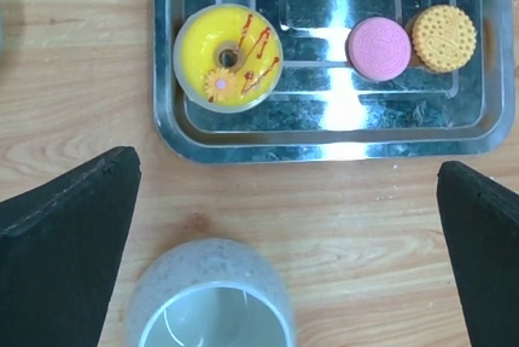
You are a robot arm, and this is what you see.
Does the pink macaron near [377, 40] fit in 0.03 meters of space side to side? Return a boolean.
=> false
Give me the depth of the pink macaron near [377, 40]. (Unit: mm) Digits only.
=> 366
